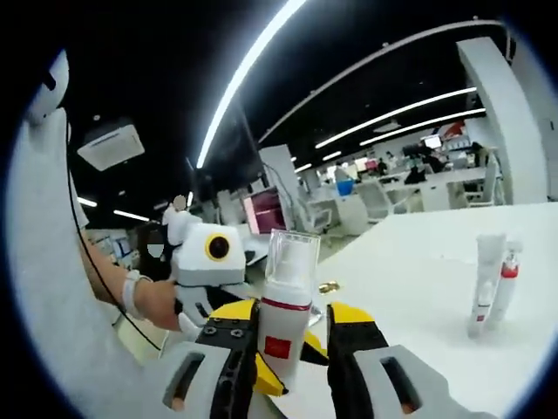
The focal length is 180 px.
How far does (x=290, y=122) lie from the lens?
3.85 metres

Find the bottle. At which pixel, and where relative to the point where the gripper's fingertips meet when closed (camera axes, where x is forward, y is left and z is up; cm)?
(283,323), offset (-3.8, 1.5, -0.2)

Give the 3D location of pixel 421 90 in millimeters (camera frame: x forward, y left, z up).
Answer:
(2512, -2876, 2813)

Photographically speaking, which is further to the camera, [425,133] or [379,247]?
[425,133]

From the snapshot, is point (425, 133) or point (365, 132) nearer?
point (425, 133)

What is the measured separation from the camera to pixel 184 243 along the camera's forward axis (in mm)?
150

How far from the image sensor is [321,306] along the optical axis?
0.47 meters

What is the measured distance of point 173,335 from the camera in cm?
43.9

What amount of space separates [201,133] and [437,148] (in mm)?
5364

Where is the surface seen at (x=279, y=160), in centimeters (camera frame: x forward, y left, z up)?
(475.7, 28.6, 156.3)

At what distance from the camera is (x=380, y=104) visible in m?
3.31

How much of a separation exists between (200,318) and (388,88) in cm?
423.7

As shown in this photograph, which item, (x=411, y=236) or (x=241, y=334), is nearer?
(x=241, y=334)

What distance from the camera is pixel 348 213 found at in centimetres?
288.8

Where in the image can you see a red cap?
[511,271]

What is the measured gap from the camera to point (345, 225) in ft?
9.96

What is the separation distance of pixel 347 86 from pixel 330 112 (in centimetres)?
98.8

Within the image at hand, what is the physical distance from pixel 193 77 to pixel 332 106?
2899 mm

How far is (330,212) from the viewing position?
3.00 m
